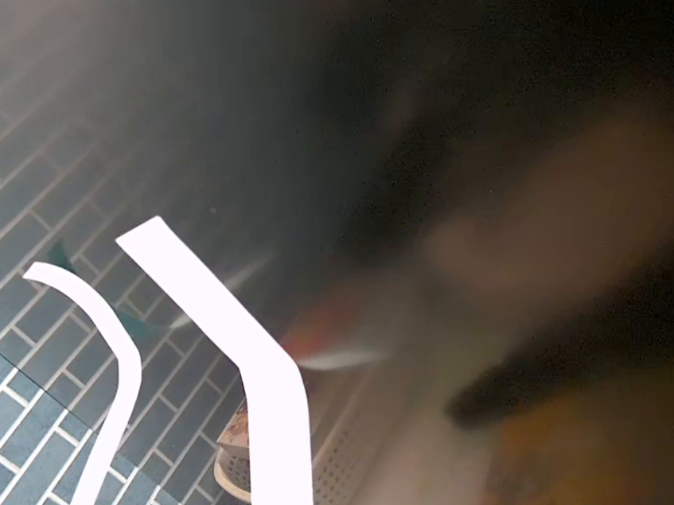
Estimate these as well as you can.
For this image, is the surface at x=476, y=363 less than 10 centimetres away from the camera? yes
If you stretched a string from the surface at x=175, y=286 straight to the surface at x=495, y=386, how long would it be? around 57 millimetres
